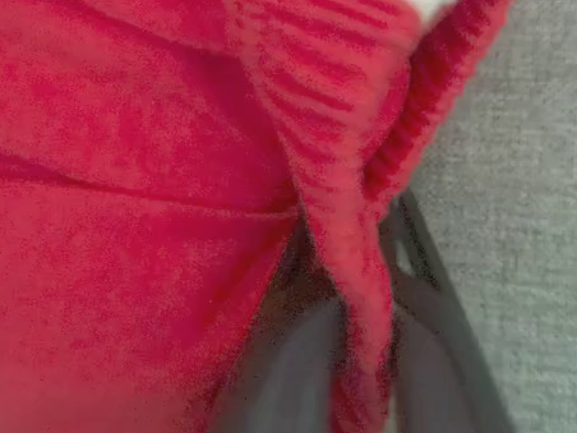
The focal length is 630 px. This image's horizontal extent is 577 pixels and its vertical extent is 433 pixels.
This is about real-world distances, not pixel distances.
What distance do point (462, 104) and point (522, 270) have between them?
0.084 feet

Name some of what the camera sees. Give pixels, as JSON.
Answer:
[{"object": "ribbed red waistband", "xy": [336, 98]}]

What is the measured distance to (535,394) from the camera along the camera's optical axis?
3.64 inches

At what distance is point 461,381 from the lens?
0.222 ft

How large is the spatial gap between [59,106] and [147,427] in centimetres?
5.2

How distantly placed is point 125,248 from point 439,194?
1.90 inches

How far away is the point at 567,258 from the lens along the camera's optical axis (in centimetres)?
8.9

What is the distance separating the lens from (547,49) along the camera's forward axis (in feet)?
0.280

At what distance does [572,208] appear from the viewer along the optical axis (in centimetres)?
8.8

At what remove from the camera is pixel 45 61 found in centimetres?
9.9

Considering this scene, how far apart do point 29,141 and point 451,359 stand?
72 mm

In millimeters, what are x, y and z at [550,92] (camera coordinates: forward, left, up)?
(86, -37, 17)

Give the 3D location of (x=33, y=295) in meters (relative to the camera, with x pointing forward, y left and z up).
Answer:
(0.105, 0.040, -0.012)

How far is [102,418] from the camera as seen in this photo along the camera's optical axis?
10.4 cm

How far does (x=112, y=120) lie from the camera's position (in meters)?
0.099
